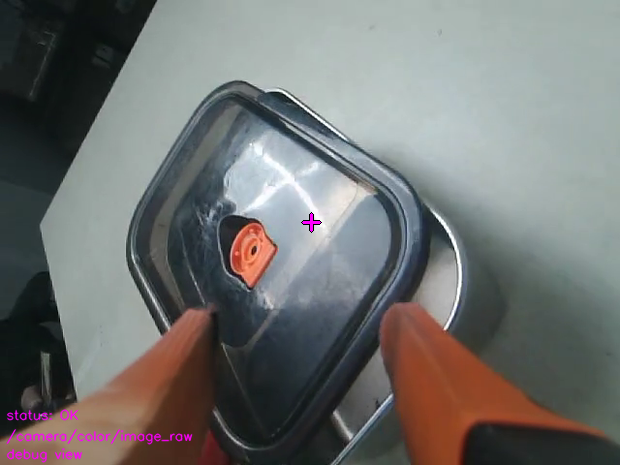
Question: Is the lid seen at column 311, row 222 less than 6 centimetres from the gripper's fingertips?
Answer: nope

